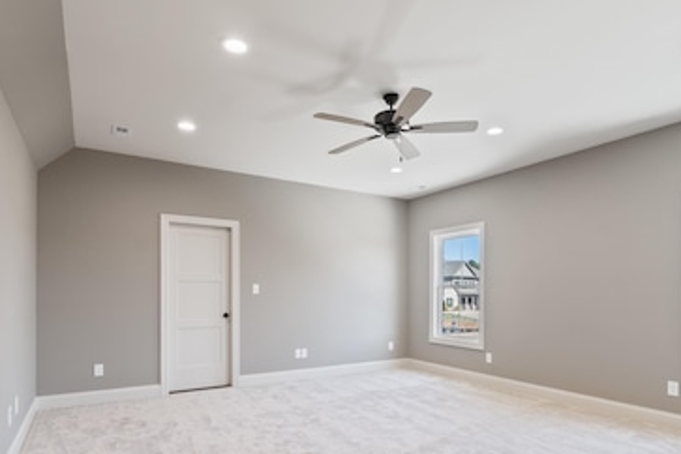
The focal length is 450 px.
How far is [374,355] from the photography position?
6.49m

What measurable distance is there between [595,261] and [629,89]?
1.81 metres

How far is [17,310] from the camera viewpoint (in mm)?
3499

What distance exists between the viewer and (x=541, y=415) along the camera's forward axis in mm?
4039

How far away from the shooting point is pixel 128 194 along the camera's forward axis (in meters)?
5.03

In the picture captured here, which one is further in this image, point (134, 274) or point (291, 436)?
point (134, 274)

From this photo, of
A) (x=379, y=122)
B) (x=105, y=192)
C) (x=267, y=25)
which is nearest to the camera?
(x=267, y=25)

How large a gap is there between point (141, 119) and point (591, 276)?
14.8 ft

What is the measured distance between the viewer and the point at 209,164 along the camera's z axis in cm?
540

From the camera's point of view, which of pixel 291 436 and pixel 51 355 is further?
pixel 51 355

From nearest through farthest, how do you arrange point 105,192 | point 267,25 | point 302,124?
point 267,25 < point 302,124 < point 105,192

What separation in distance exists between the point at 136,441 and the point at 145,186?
2.76 metres

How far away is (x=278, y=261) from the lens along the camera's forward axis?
19.2 ft

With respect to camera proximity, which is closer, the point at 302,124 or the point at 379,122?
the point at 379,122

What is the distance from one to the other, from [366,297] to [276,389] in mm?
1963

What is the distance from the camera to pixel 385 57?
3.01 meters

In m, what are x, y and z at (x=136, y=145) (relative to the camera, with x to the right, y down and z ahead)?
(-2.04, -0.77, 4.77)

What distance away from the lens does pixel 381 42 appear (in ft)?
9.35

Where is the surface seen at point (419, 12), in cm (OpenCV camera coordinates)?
(43, -114, 260)

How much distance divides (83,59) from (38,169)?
83.0 inches

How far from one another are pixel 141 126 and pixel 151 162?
104 cm

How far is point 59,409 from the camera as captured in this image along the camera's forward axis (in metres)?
4.31

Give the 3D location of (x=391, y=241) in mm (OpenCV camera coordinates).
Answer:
(788, 266, 6920)
